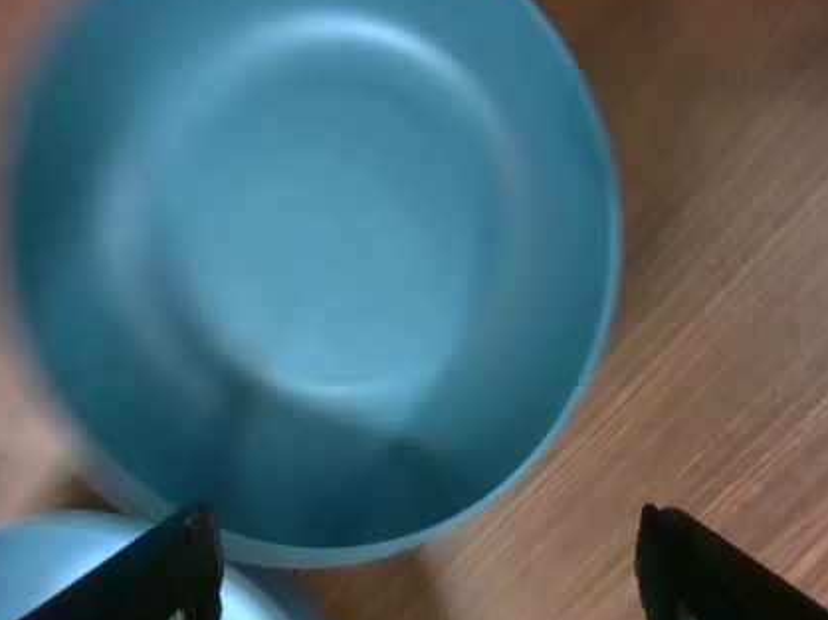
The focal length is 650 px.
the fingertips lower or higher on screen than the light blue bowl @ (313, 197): lower
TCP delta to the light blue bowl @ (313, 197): left by 0.050 m; up by 0.006 m; forward by 0.161 m
